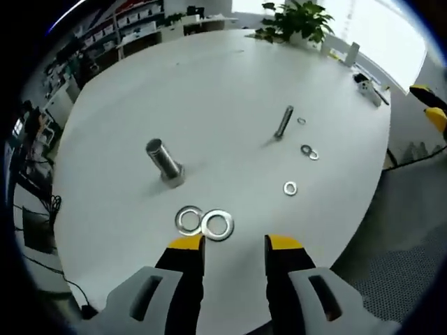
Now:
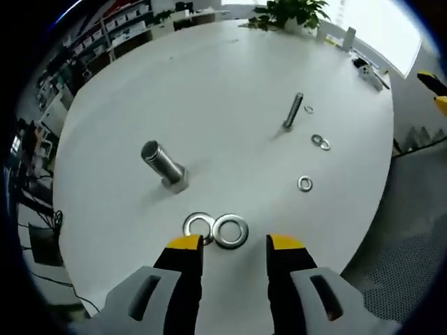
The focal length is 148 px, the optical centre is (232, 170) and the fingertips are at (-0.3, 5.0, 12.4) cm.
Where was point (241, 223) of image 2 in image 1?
[228, 218]
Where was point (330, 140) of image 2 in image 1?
[318, 151]
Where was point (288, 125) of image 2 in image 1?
[280, 135]
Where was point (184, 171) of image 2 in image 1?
[181, 169]
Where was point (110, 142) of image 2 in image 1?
[114, 137]
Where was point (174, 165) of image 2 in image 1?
[173, 163]
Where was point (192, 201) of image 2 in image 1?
[187, 196]
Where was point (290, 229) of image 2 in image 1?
[275, 229]
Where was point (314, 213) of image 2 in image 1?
[298, 217]
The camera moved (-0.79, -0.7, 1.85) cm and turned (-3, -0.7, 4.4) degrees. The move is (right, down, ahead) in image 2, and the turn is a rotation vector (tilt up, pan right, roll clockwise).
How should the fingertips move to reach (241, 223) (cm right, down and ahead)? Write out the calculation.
Same point in image 1: (228, 218)
Lens distortion: small
With the camera's turn undone = (228, 218) rotated by (3, 0.7, -4.4) degrees = (233, 210)
Parallax in y = 210 - 223 = -13 px
Pixels from centre = 210 - 170 = 40 px
Depth = (focal length · move down - pixels from centre · move ahead) / parallax = (148 · (-0.7) - 40 · 1.85) / (-13) = (-103.6 - 74) / (-13) = -177.6 / (-13) = 13.7 cm
Right of the camera ≈ 0.9 cm
Down from the camera ≈ 5.2 cm
Offset = (right, down, depth) - fingertips = (0.9, 5.2, 13.7) - (-0.3, 5.0, 12.4) = (1.2, 0.2, 1.3) cm
Is that point where the fingertips would close? maybe
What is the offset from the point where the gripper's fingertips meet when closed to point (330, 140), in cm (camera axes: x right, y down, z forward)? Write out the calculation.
Same point in image 1: (318, 151)
Lens distortion: too large to triangulate
Estimated depth ≈ 18.6 cm
Right of the camera ≈ 14.8 cm
Down from the camera ≈ -4.5 cm
Offset = (right, down, depth) - fingertips = (14.8, -4.5, 18.6) - (-0.3, 5.0, 12.4) = (15.1, -9.5, 6.2) cm
Is that point where the fingertips would close? no
